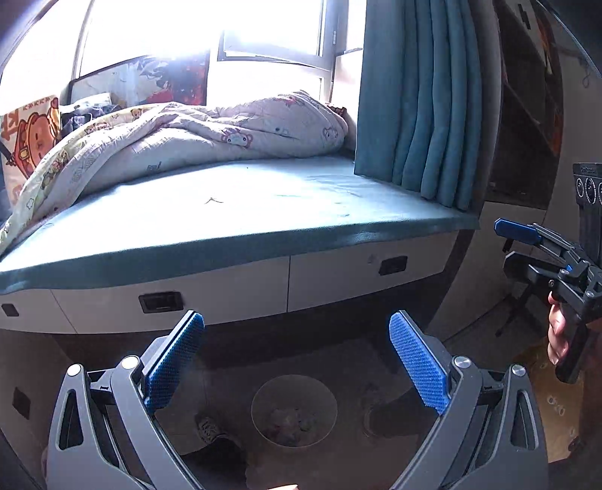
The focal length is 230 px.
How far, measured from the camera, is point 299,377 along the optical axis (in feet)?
2.039

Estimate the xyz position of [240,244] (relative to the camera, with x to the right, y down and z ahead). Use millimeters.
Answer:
(-75, -8, 296)

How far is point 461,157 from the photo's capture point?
0.434 metres

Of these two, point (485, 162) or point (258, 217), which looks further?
point (485, 162)

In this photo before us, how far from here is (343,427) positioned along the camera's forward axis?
2.208 ft

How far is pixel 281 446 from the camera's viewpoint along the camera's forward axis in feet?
1.448

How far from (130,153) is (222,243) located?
0.514 metres

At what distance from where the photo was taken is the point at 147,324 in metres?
0.333

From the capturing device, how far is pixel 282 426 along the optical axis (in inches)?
25.79

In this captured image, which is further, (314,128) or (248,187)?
(314,128)

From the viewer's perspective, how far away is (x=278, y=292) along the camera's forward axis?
0.394 meters

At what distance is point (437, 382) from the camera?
6.1cm

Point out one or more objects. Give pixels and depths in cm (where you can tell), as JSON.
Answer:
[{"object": "teal seat cushion", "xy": [241, 226], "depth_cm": 31.6}, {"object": "small dark scrap", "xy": [213, 201], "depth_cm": 39.5}, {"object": "shoe", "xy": [213, 430], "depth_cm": 54.8}, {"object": "rumpled cartoon-print quilt", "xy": [181, 140], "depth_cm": 58.1}, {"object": "round waste bin", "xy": [294, 410], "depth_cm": 71.6}, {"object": "printed bag", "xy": [30, 136]}]

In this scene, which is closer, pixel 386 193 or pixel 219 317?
pixel 219 317

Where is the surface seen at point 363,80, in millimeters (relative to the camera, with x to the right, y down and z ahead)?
(174, -458, 482)

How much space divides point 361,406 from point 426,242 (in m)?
0.695

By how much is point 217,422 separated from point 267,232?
0.727m

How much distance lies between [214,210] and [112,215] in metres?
0.215
